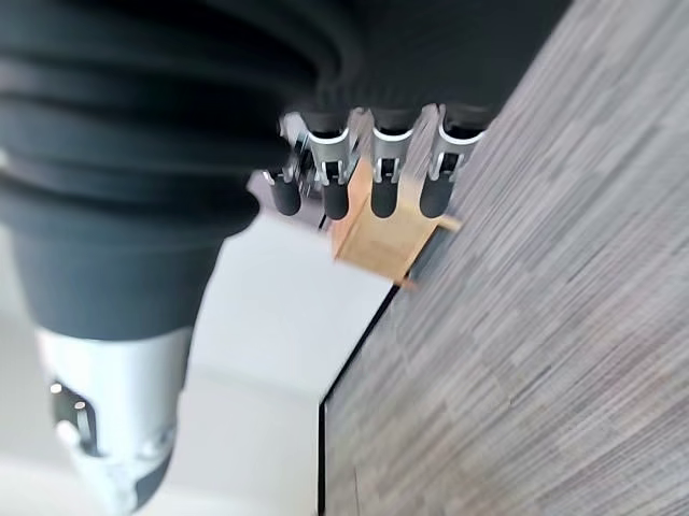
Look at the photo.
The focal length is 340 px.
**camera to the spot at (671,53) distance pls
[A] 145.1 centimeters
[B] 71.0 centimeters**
B

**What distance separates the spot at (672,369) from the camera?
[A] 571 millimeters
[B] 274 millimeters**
A

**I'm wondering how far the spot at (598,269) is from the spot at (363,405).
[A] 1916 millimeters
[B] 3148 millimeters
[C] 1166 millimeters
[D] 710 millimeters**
C

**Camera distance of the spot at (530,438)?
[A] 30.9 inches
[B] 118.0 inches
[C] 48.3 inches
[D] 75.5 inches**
A

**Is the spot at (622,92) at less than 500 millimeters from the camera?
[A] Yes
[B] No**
B

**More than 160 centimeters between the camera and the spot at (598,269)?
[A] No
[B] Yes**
A

